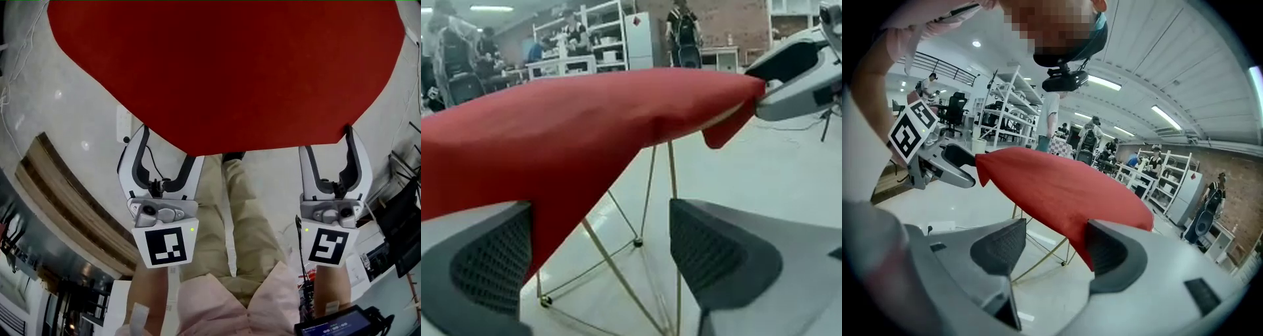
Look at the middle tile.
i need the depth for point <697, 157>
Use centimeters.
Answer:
150.5
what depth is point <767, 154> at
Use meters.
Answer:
1.355
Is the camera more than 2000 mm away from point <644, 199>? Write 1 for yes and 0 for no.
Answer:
0
